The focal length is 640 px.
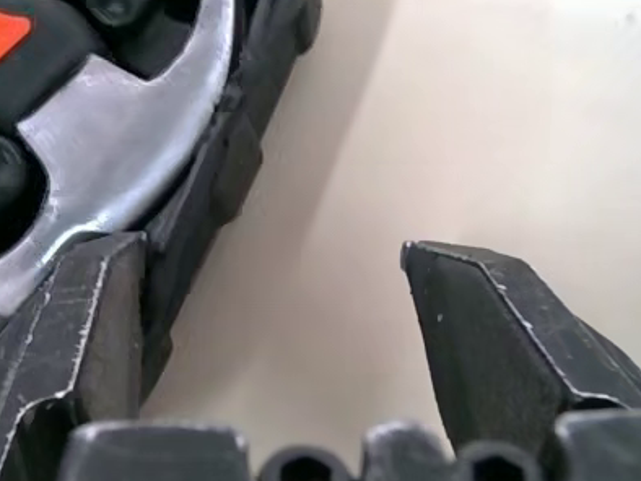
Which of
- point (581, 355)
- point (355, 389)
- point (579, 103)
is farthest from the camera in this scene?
point (579, 103)

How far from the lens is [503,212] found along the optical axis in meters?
0.126

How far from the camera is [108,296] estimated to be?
77mm

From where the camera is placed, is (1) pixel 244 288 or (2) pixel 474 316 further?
(1) pixel 244 288

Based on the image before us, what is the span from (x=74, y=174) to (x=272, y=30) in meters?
0.046

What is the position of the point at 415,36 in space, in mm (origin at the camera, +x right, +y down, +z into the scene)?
(20, -44, 142)

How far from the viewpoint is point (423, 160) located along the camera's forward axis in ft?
0.431

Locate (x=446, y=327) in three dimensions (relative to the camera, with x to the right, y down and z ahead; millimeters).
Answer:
(19, 13, 100)

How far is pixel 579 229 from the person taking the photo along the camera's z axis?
0.404ft

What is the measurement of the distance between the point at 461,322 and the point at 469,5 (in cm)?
8.3

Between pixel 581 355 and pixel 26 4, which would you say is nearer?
pixel 581 355

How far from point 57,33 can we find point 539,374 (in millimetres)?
107

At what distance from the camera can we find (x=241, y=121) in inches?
4.68

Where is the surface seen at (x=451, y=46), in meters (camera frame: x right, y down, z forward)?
(0.027, -0.041, 0.141)

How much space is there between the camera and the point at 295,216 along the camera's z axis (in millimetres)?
126

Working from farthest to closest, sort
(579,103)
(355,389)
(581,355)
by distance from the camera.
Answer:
(579,103), (355,389), (581,355)

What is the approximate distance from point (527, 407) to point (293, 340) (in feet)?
0.171

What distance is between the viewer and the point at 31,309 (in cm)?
7.1

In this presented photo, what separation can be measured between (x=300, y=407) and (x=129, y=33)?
81 millimetres

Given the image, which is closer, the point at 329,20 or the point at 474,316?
the point at 474,316

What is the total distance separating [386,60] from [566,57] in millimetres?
36

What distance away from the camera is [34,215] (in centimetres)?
11.6

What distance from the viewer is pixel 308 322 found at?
11.8 centimetres
